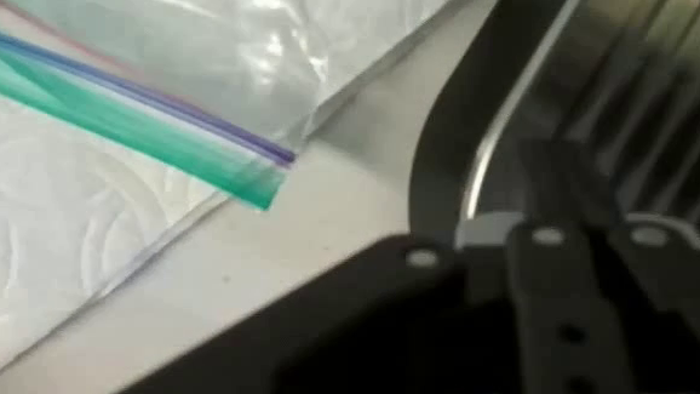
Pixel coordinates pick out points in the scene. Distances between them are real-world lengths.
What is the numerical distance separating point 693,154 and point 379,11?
0.087 m

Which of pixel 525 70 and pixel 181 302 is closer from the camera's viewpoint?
pixel 525 70

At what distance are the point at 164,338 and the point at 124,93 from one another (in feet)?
0.246

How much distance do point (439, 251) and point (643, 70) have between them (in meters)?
0.110

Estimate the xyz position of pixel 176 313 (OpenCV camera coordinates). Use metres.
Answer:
(-0.045, 0.030, 0.237)

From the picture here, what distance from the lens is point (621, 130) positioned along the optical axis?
0.696 feet

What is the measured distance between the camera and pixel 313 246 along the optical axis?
242 mm

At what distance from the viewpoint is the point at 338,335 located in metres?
0.106

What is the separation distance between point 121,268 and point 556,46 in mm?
119

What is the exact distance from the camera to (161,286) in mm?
234

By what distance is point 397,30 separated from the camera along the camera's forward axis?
220 mm

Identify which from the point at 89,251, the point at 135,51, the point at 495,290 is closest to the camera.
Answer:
the point at 495,290

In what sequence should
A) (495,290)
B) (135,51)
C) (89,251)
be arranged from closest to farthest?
1. (495,290)
2. (135,51)
3. (89,251)

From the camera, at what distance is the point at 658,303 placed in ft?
0.362

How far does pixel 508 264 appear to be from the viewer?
124 millimetres

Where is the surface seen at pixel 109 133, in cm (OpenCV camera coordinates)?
(-5.2, -1.4, 19.4)

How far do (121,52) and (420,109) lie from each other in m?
0.081

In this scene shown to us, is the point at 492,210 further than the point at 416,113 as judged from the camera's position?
No

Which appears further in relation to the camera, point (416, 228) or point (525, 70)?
point (416, 228)

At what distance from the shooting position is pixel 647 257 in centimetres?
12.3

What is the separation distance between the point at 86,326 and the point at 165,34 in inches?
3.10

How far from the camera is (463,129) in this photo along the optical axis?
21.7 centimetres

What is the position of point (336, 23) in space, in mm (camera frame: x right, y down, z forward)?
(-3, -43, 216)
